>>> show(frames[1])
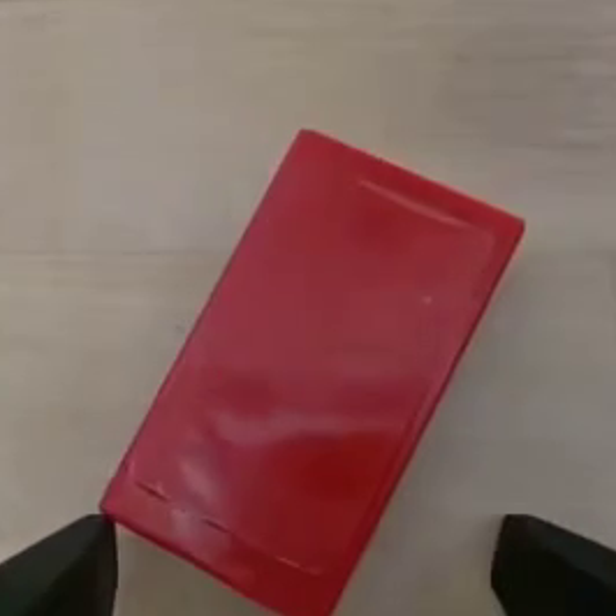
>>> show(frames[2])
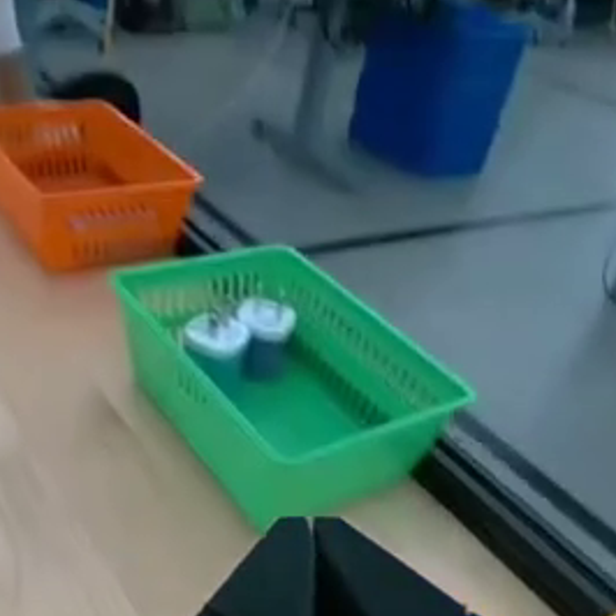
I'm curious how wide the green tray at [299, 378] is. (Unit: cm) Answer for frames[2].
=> 16.3
